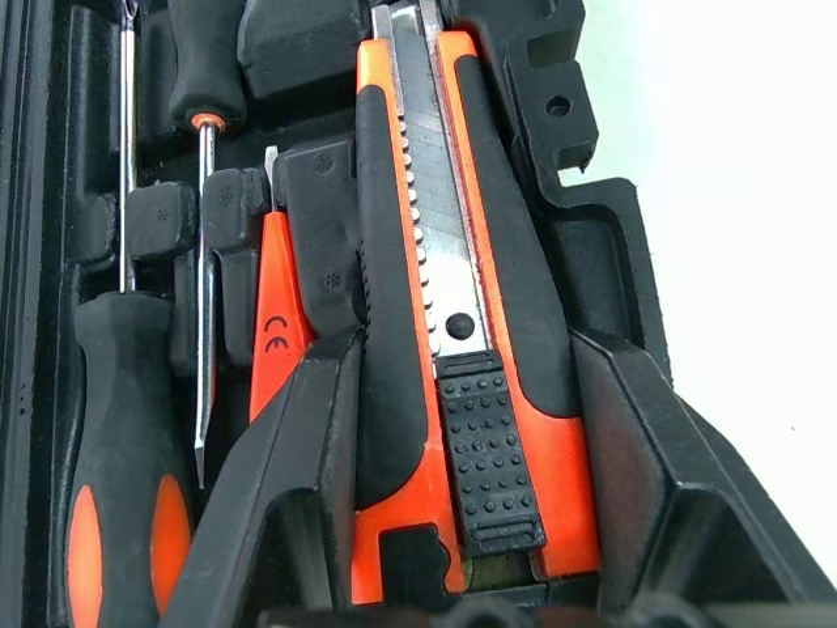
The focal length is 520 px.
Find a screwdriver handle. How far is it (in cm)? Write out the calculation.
Pixel: (207, 88)
Endpoints: (177, 65), (238, 64)
Apparent span = sqrt((238 - 177)^2 + (65 - 64)^2) = 61 px
Physical span: about 1.7 cm
Distance = focal length * physical span / apparent span = 520 * 1.7 / 61 = 14.5 cm
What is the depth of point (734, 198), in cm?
12.4
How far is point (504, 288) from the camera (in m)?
0.10
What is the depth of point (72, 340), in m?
0.13
